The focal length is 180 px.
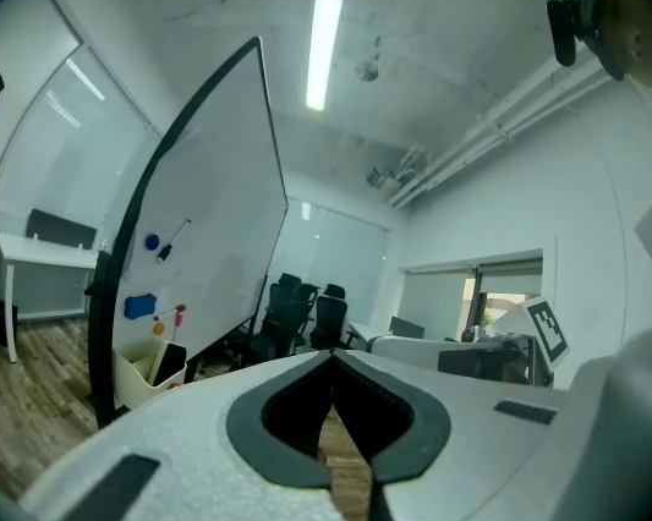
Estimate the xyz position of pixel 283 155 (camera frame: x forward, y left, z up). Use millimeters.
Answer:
(2908, 739, 1813)

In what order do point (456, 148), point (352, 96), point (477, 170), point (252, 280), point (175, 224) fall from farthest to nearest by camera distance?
1. point (352, 96)
2. point (477, 170)
3. point (456, 148)
4. point (252, 280)
5. point (175, 224)

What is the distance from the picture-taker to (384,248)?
2992 millimetres

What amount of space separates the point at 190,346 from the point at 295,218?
2567mm

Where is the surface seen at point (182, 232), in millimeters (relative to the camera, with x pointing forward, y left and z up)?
(349, 318, 61)

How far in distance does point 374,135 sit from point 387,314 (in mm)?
2900

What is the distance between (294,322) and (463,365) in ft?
5.326

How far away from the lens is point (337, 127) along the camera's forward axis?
2639mm

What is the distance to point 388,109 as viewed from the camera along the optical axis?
199.7cm

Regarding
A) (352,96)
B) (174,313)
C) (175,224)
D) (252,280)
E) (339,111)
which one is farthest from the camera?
(339,111)

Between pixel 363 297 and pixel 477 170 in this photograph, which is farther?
pixel 363 297

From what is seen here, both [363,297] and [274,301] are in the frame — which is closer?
[274,301]

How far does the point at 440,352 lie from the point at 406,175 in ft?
9.879

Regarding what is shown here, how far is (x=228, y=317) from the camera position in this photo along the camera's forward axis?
2.607ft

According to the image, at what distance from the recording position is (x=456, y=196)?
199.5 cm

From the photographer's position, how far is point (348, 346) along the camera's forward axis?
2.406m

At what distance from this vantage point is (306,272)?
9.189 ft

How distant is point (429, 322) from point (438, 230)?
120.0 centimetres

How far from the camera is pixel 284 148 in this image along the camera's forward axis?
289.8cm

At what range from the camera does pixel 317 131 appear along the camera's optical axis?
2846 millimetres

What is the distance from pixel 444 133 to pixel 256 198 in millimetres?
2731

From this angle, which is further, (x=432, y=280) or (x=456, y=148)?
(x=432, y=280)

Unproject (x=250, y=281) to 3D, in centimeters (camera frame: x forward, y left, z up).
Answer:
(102.8, 44.1, -12.5)
